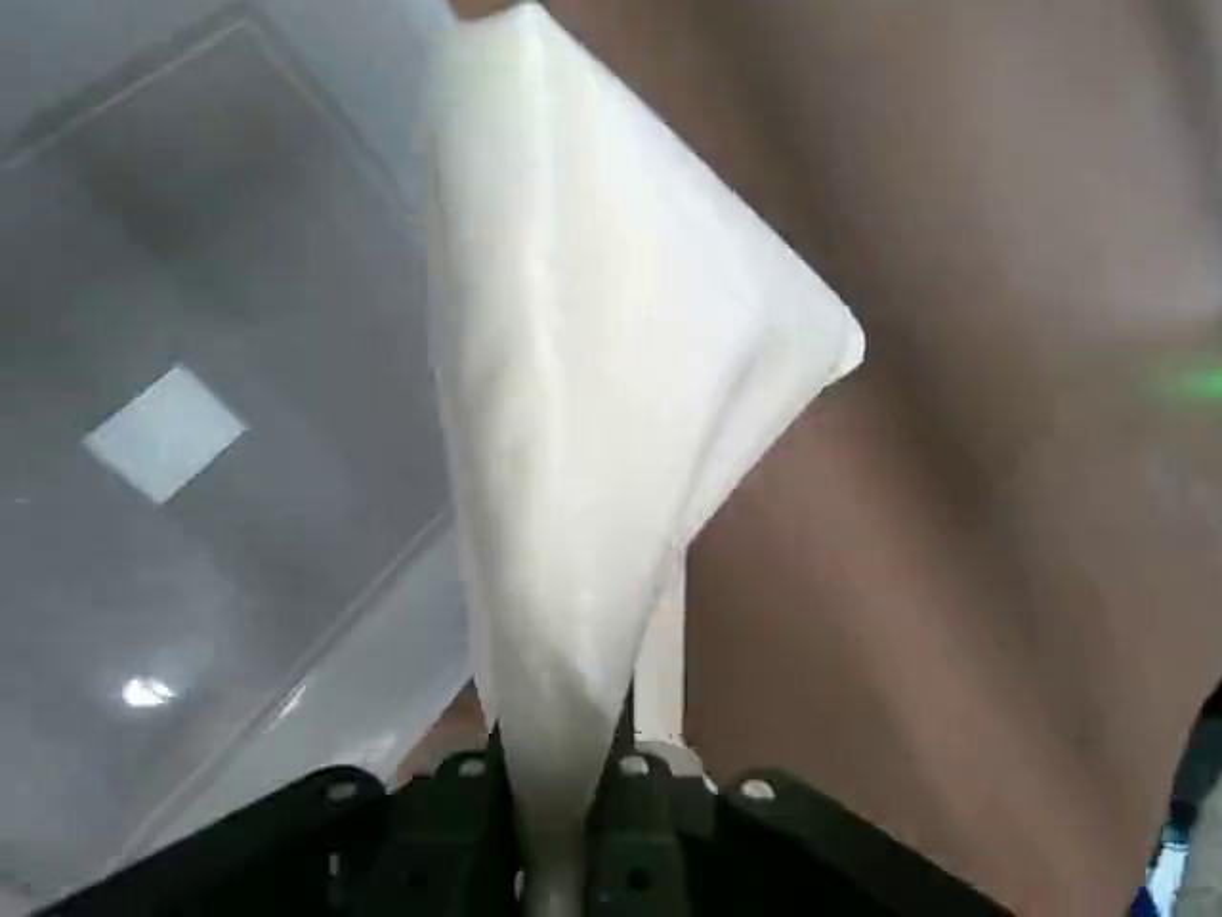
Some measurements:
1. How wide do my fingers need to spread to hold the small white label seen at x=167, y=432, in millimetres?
47
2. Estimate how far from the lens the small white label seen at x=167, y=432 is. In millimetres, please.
295
